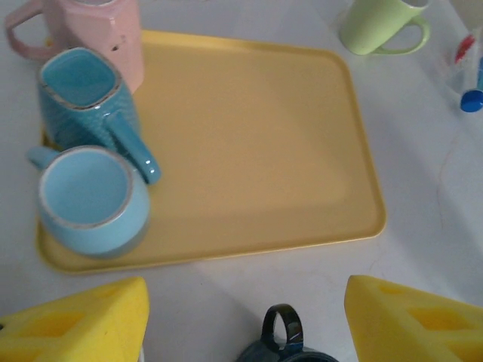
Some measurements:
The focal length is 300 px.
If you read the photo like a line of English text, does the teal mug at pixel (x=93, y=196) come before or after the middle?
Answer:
Before.
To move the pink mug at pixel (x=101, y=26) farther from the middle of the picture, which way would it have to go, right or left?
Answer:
Left.
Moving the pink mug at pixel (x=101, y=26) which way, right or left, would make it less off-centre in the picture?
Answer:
Right.
